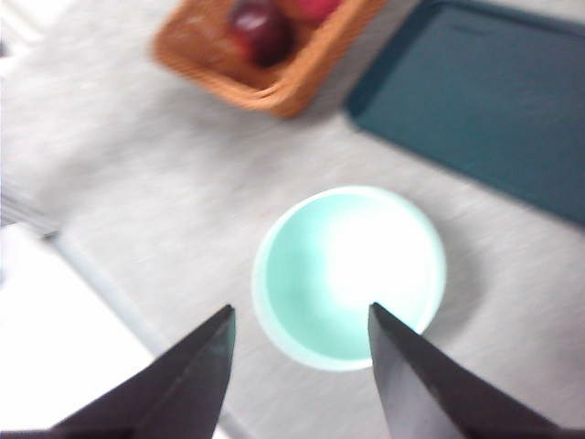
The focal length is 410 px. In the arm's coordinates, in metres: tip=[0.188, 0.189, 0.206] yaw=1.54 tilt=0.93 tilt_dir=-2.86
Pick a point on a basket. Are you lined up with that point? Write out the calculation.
Basket: at (192, 46)
Spot straight below the gripper: (405, 388)
Gap right in the picture ~ -0.178 m
Gap up in the picture ~ 0.344 m
Picture right, in the arm's axes = (cos(yaw), sin(yaw)) = (cos(1.54), sin(1.54)) = (0.031, 1.000)
Picture up, in the arm's axes = (-sin(yaw), cos(yaw)) = (-1.000, 0.031)
Move = gap right * picture right + gap up * picture up = -0.178 * (0.031, 1.000) + 0.344 * (-1.000, 0.031) = (-0.350, -0.167) m
Target = tip + move = (0.188, 0.189) + (-0.350, -0.167) = (-0.162, 0.022) m
Length of the move = sqrt((-0.350)**2 + (-0.167)**2) = 0.388 m
Lined up (within 0.02 m)? 0.388 >= 0.02, so no
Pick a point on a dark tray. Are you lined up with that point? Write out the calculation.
Dark tray: at (476, 86)
Spot straight below the gripper: (405, 388)
Gap right in the picture ~ 0.087 m
Gap up in the picture ~ 0.228 m
Picture right, in the arm's axes = (cos(yaw), sin(yaw)) = (cos(1.54), sin(1.54)) = (0.031, 1.000)
Picture up, in the arm's axes = (-sin(yaw), cos(yaw)) = (-1.000, 0.031)
Move = gap right * picture right + gap up * picture up = 0.087 * (0.031, 1.000) + 0.228 * (-1.000, 0.031) = (-0.225, 0.094) m
Target = tip + move = (0.188, 0.189) + (-0.225, 0.094) = (-0.037, 0.283) m
Length of the move = sqrt((-0.225)**2 + 0.094**2) = 0.244 m
Lined up (within 0.02 m)? 0.244 >= 0.02, so no
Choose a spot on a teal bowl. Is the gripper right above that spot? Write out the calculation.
Teal bowl: at (352, 247)
Spot straight below the gripper: (405, 388)
Gap right in the picture ~ -0.027 m
Gap up in the picture ~ 0.102 m
Picture right, in the arm's axes = (cos(yaw), sin(yaw)) = (cos(1.54), sin(1.54)) = (0.031, 1.000)
Picture up, in the arm's axes = (-sin(yaw), cos(yaw)) = (-1.000, 0.031)
Move = gap right * picture right + gap up * picture up = -0.027 * (0.031, 1.000) + 0.102 * (-1.000, 0.031) = (-0.103, -0.024) m
Target = tip + move = (0.188, 0.189) + (-0.103, -0.024) = (0.085, 0.165) m
Length of the move = sqrt((-0.103)**2 + (-0.024)**2) = 0.106 m
Lined up (within 0.02 m)? 0.106 >= 0.02, so no
